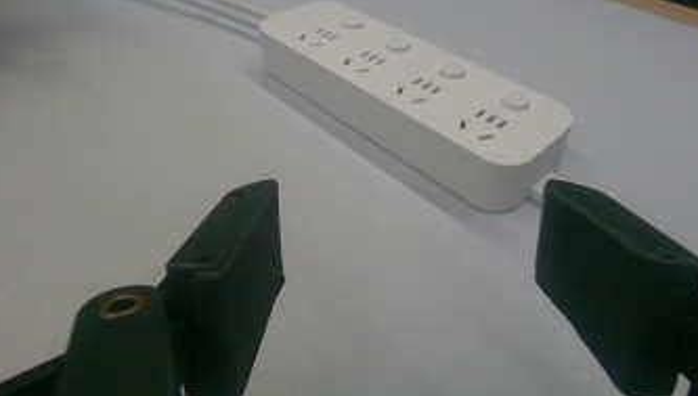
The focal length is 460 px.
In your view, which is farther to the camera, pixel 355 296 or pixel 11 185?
pixel 11 185

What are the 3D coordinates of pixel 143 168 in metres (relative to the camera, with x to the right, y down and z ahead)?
(-0.110, -0.016, 0.246)

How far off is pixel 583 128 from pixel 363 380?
0.666 ft

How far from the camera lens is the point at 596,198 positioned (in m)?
0.089

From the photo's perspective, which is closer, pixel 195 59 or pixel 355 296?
pixel 355 296

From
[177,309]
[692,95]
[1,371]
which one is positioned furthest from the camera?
[692,95]

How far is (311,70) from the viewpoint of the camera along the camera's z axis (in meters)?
0.270

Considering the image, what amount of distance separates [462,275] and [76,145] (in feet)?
0.725

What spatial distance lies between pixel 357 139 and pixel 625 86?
0.632 feet

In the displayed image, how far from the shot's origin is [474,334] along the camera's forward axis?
17.9cm

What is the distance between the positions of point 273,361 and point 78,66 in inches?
10.59

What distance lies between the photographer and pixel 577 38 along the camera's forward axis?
13.77 inches

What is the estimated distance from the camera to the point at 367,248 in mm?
209

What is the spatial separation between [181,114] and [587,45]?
30.2cm

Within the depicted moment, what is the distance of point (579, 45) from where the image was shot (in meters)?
0.343

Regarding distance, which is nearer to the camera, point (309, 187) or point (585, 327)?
point (585, 327)

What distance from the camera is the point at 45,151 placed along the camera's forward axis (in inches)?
10.03

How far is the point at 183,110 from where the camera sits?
0.284 metres

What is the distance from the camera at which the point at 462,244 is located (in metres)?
0.210

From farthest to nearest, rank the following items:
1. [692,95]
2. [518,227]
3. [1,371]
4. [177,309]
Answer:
[692,95]
[518,227]
[1,371]
[177,309]

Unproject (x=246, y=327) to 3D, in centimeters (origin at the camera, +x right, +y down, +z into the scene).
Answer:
(-1.7, 2.2, 7.7)

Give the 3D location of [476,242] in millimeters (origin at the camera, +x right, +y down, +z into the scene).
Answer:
(59, 20, 211)

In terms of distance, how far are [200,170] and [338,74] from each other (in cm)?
9.2
